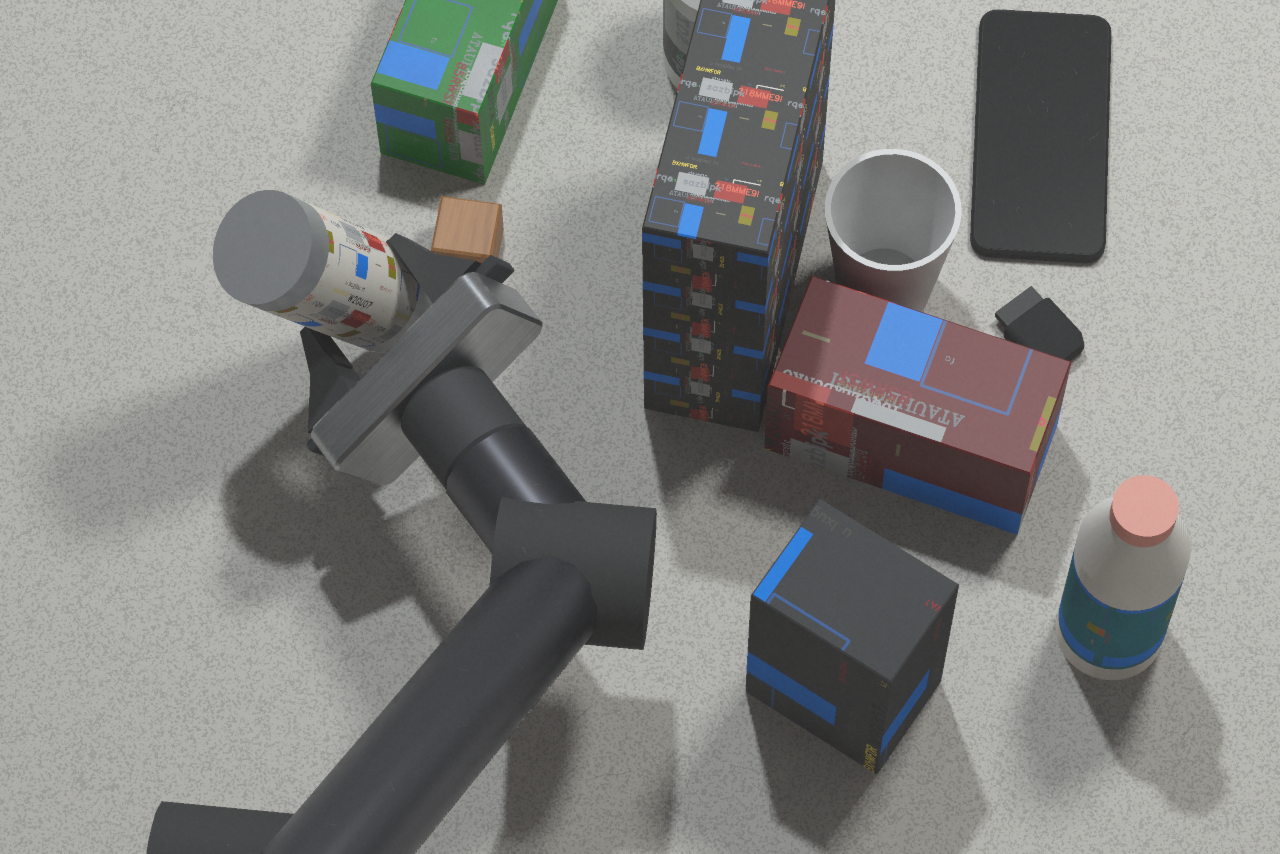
Q: How far from the camera would you say the bottle at (316, 270) is?
A) 1.02m
B) 3.25m
C) 1.82m
A: C)
Q: I'd like the distance from the camera to the box at (733, 205).
A) 1.78m
B) 7.35m
C) 3.62m
D) 14.92m
A: A)
Q: How far is the cup at (892, 225) from the bottle at (316, 270)?
A) 0.66m
B) 0.32m
A: B)
Q: The plug at (1040, 325) — depth?
A) 2.81m
B) 1.38m
C) 0.96m
D) 1.97m
A: D)
Q: What's the camera's distance to the cup at (892, 225)?
A) 1.31m
B) 2.99m
C) 4.51m
D) 1.98m
A: D)
Q: More than 1m between the camera and the spot at pixel (508, 311)?
A) No
B) Yes
A: B)
Q: what depth is the spot at pixel (334, 620) at
A) 1.00m
B) 1.92m
C) 3.71m
A: B)
